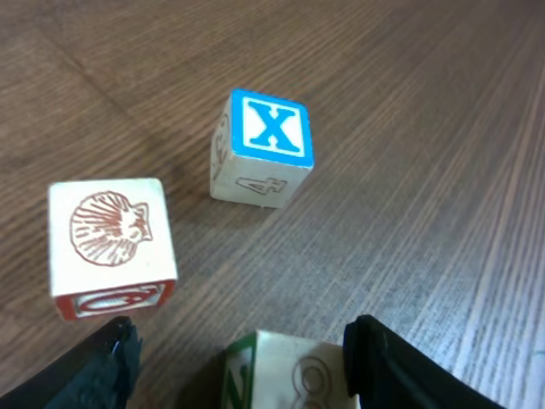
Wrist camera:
The depth of the point at (519, 335) is 0.168 m.
Taking depth into account, the point at (346, 389) and the point at (93, 116) are 0.128 m apart.
Between the point at (217, 90) and the point at (93, 116), the one that comes first in depth is the point at (93, 116).
